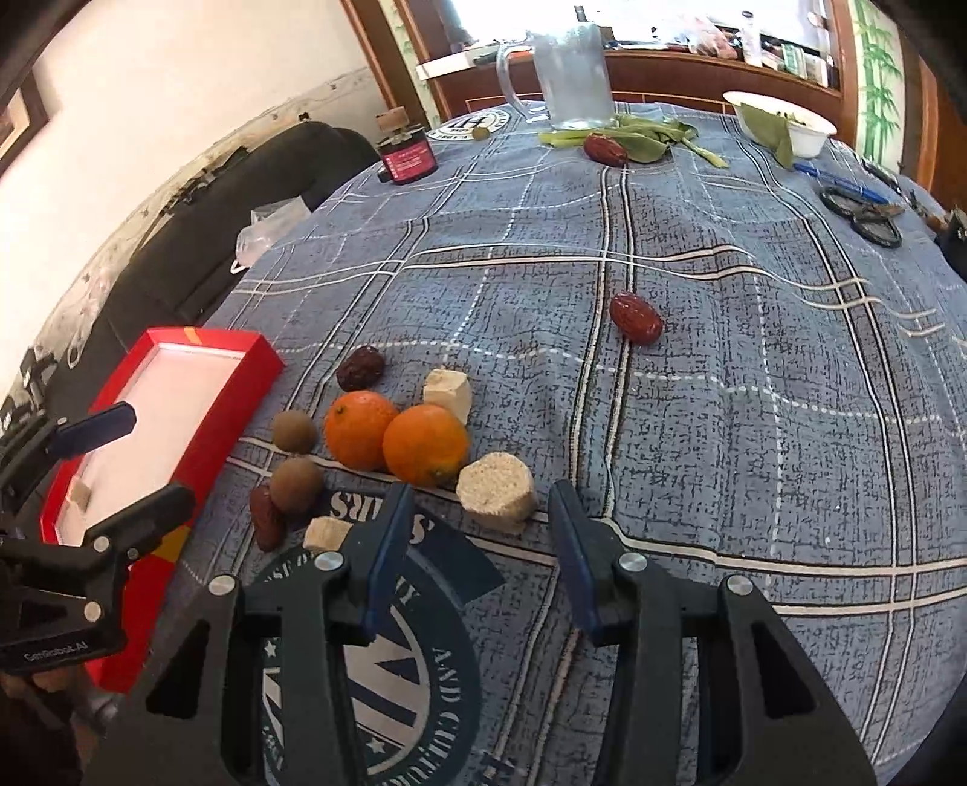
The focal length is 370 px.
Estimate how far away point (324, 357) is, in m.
0.207
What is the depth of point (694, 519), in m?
0.104
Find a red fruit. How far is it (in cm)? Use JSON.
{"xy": [633, 315], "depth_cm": 14.9}
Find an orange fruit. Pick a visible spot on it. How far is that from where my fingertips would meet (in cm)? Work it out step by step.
Where the fingertips would meet: at (482, 502), depth ≈ 12.9 cm
Orange fruit: at (424, 446), depth ≈ 12.5 cm
Forward = object depth - fingertip depth = 12.5 - 12.9 = -0.4 cm
Right of the fingertips ≈ -2.0 cm
Down from the fingertips ≈ -2.1 cm
Total distance = √(forward² + right² + down²) = √((-0.4)² + (-2.0)² + (-2.1)²) = 2.9 cm
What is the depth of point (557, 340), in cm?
16.4
